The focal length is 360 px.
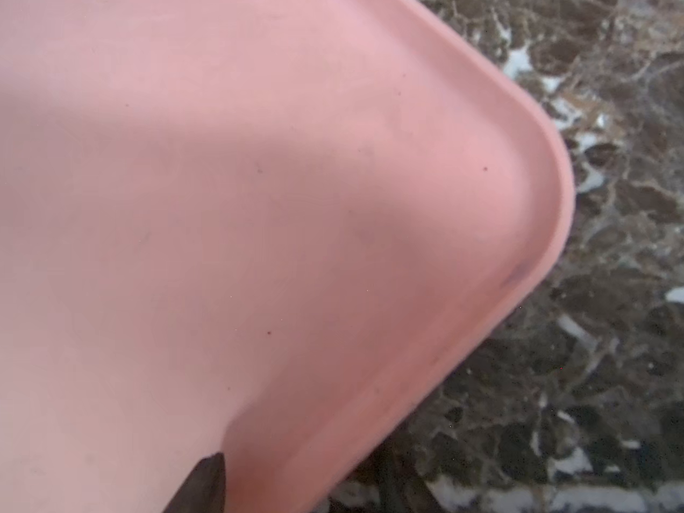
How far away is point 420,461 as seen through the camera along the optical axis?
0.100m

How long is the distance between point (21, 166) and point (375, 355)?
12.8cm

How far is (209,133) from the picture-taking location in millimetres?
114

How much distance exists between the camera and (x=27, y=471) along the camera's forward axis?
9.2 cm

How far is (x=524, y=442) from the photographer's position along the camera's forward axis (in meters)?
0.101

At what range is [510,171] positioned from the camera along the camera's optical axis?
11.4 centimetres

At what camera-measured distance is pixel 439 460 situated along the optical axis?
3.92 inches

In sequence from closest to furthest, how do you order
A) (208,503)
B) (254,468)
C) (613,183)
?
(208,503) < (254,468) < (613,183)

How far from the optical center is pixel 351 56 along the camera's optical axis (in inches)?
4.82

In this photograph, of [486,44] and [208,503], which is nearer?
[208,503]

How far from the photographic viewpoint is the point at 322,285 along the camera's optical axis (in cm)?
10.6

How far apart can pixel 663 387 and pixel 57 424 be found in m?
0.166

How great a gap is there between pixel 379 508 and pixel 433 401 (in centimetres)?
3.0

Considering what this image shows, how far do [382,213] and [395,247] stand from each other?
0.010 m

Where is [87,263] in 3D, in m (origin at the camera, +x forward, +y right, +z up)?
(0.105, -0.080, -0.002)

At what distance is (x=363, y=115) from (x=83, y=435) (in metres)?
0.122

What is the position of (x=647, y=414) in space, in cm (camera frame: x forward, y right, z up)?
(10.3, 7.8, -3.8)

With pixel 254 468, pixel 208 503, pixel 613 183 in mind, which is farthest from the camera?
pixel 613 183

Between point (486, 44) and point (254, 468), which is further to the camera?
point (486, 44)

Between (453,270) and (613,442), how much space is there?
56mm

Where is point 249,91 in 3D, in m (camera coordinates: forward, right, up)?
(0.118, -0.031, 0.050)

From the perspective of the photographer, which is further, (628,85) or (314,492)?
(628,85)

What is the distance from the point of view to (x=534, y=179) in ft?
0.372
